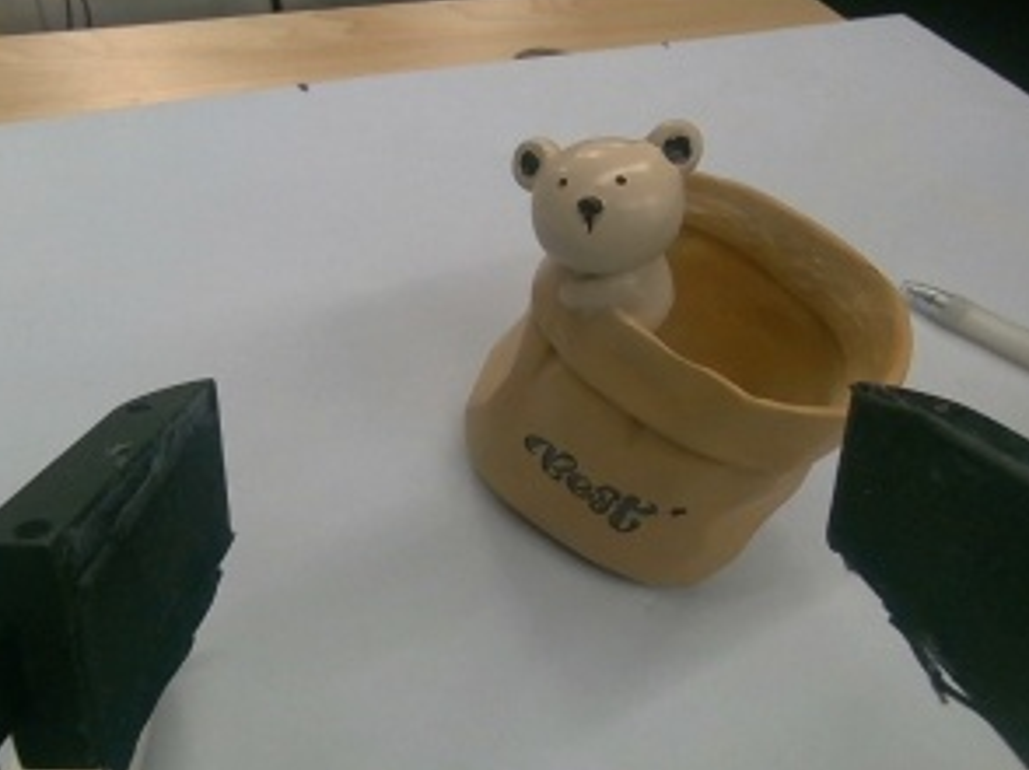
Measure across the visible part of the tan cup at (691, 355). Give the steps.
Real size ≈ 9.8 cm
Edge pixels: (534, 524), (814, 225)
Apparent size = √((814 − 534)² + (524 − 225)²) = 410 px
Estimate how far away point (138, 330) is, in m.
0.23
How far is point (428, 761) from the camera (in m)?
0.17
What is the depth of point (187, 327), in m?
0.23
